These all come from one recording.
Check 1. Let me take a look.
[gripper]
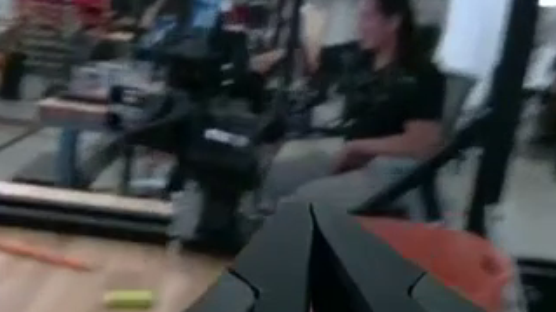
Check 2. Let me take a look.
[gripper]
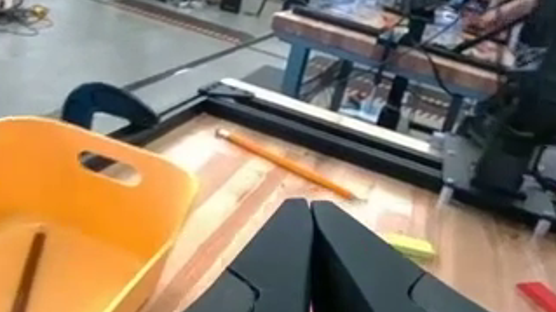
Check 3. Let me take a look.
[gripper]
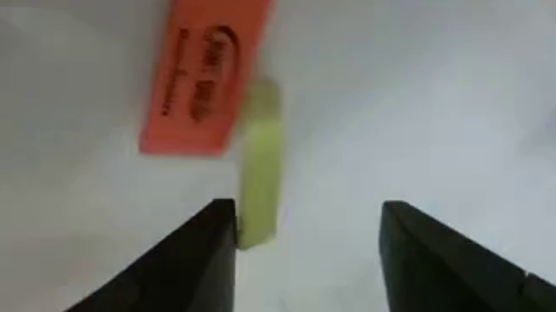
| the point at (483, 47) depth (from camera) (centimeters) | 15.9 |
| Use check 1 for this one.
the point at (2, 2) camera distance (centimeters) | 481.7 |
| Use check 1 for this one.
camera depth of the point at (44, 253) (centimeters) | 67.3 |
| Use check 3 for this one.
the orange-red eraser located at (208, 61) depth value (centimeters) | 12.5 |
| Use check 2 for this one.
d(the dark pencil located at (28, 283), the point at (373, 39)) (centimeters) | 148.6 |
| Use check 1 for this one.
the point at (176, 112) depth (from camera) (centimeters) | 61.4 |
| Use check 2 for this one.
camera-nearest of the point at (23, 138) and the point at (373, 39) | point at (23, 138) |
